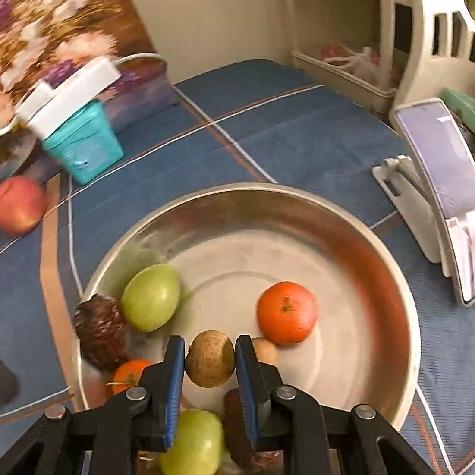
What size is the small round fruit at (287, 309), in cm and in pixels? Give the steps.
True span ≈ 3.8 cm
Opposite edges: (287, 281), (287, 344)
Span in pixels = 344 − 281 = 63 px
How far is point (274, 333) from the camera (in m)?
0.150
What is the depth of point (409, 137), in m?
0.125
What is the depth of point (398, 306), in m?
0.131
